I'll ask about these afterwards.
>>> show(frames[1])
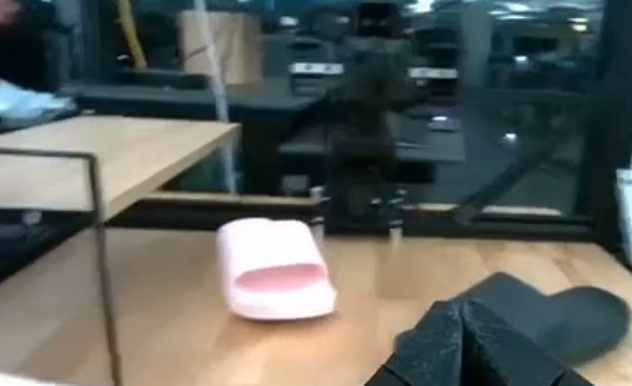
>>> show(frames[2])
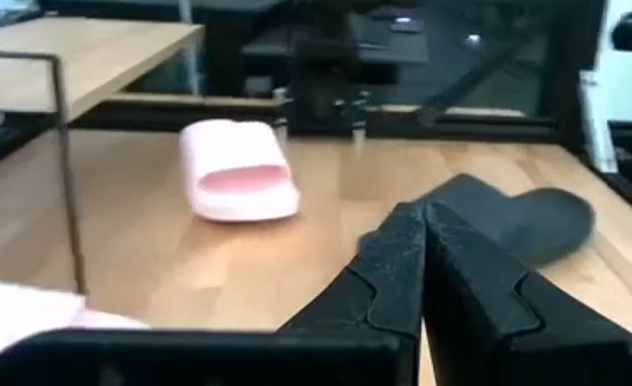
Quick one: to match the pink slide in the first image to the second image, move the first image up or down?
up

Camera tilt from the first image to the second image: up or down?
down

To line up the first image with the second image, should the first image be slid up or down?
up

